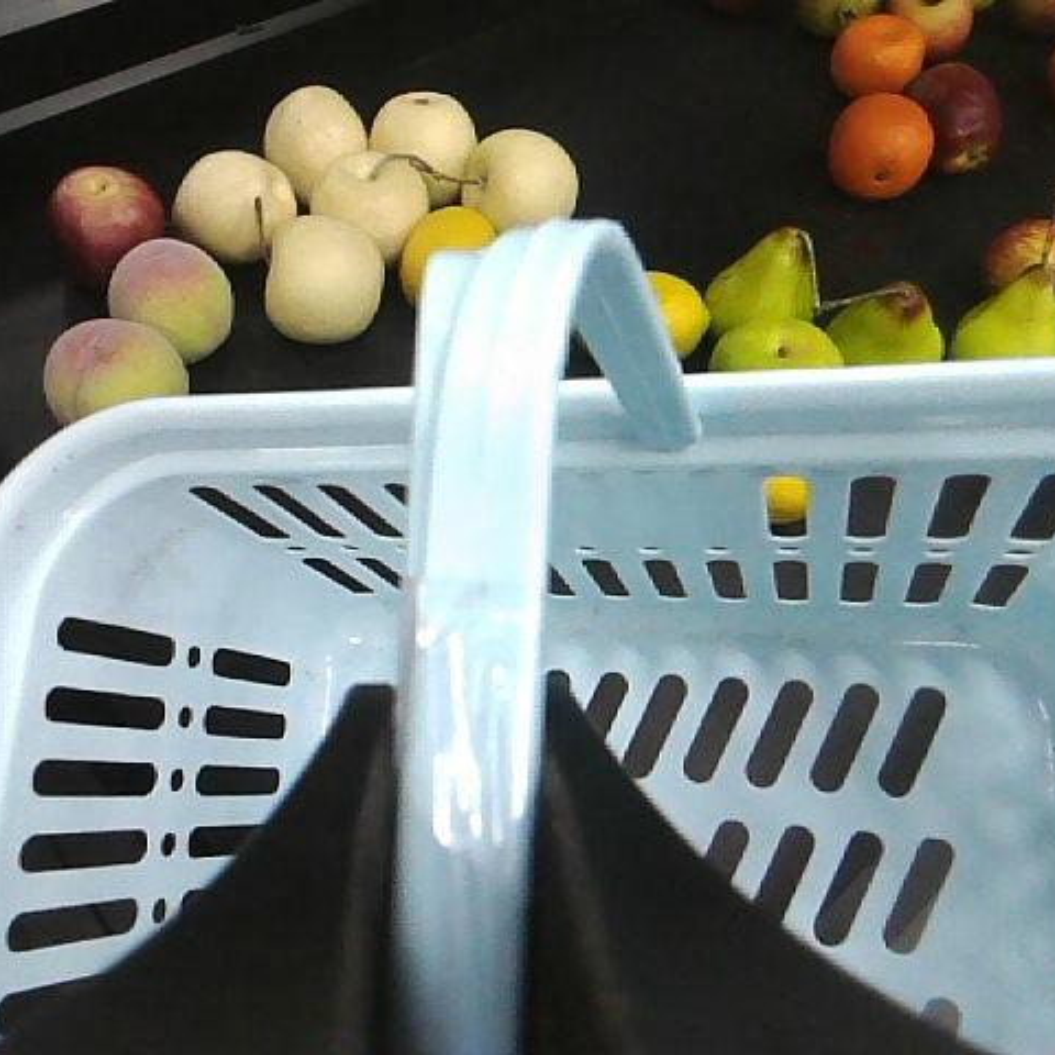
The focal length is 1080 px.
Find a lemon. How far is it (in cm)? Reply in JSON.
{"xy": [453, 225], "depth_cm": 71.5}
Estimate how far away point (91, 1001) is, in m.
0.067
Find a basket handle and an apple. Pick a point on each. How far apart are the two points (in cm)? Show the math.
Basket handle: pixel (504, 306), depth ~ 11.6 cm
Apple: pixel (108, 209), depth ~ 69.7 cm
Difference across the image ~ 27.6 cm
Depth difference = 69.7 - 11.6 = 58.1 cm
Distance = sqrt(difference across the image**2 + depth difference**2) = sqrt(27.6**2 + 58.1**2) = 64.3 cm
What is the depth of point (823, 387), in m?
0.202
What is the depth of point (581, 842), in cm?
8.6
